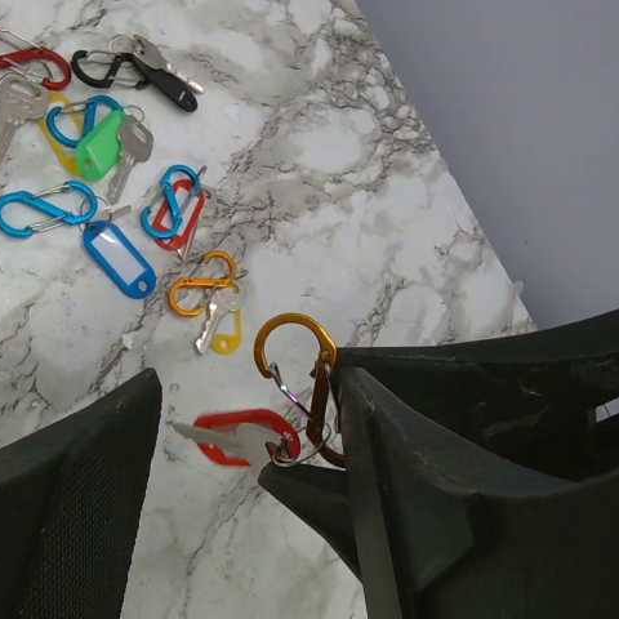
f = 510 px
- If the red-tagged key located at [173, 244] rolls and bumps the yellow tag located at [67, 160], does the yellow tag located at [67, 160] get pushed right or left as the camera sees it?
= left
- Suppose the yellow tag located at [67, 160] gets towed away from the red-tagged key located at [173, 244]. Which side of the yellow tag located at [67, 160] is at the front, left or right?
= left
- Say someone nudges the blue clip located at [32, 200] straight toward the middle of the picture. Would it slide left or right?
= right
